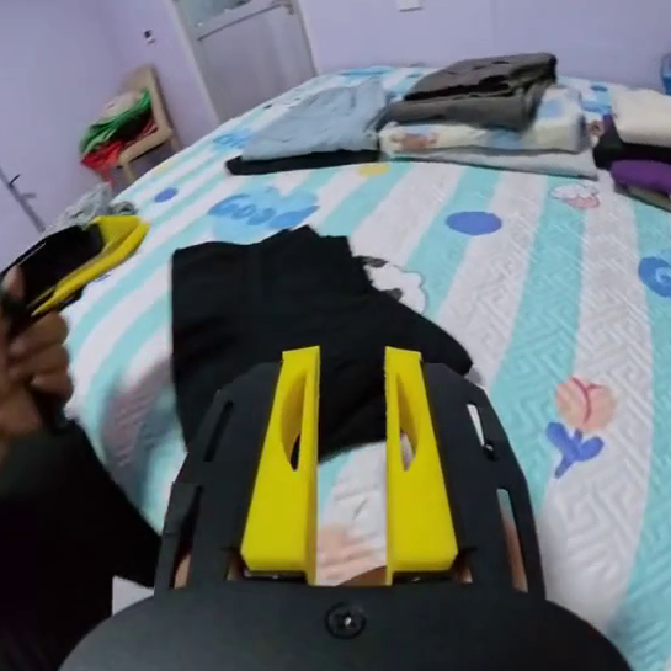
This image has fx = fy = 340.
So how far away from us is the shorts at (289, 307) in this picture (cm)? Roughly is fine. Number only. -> 34
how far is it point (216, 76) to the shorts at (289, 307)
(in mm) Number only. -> 2123
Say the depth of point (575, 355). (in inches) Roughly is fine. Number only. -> 10
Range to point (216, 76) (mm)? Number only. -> 1673
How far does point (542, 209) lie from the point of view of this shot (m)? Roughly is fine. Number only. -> 0.40
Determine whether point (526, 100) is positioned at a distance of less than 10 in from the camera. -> no
